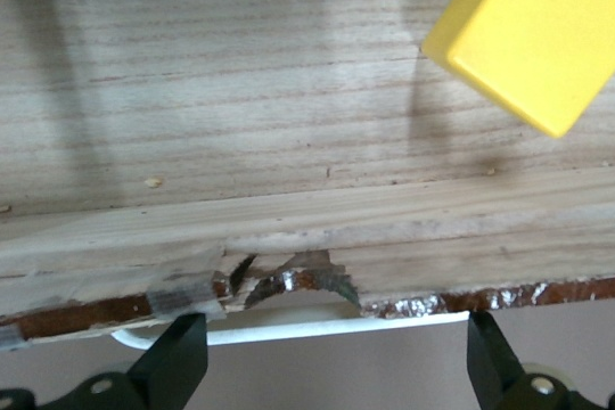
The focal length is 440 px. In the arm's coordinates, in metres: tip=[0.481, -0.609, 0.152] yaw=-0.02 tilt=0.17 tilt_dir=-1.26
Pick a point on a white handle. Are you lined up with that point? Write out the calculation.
White handle: at (317, 325)
Where the gripper would land: (338, 308)
Gap right in the image ≈ -0.009 m
Gap up in the image ≈ -0.007 m
Image right, in the arm's axes = (cos(yaw), sin(yaw)) = (cos(-0.02), sin(-0.02)) = (1.000, -0.020)
Image up, in the arm's axes = (-sin(yaw), cos(yaw)) = (0.020, 1.000)
Move = gap right × image right + gap up × image up = -0.009 × (1.000, -0.020) + (-0.007) × (0.020, 1.000) = (-0.009, -0.007) m
Goal = tip + move = (0.481, -0.609) + (-0.009, -0.007) = (0.472, -0.616) m
Distance to move = √((-0.009)² + (-0.007)²) = 0.011 m
Lined up (within 0.02 m)? 0.011 < 0.02, so yes
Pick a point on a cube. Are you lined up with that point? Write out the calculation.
Cube: at (542, 25)
Where the gripper would land: (338, 308)
Gap right in the image ≈ 0.066 m
Gap up in the image ≈ 0.108 m
Image right, in the arm's axes = (cos(yaw), sin(yaw)) = (cos(-0.02), sin(-0.02)) = (1.000, -0.020)
Image up, in the arm's axes = (-sin(yaw), cos(yaw)) = (0.020, 1.000)
Move = gap right × image right + gap up × image up = 0.066 × (1.000, -0.020) + 0.108 × (0.020, 1.000) = (0.068, 0.107) m
Goal = tip + move = (0.481, -0.609) + (0.068, 0.107) = (0.549, -0.502) m
Distance to move = √(0.068² + 0.107²) = 0.127 m
Lined up (within 0.02 m)? 0.127 ≥ 0.02, so no
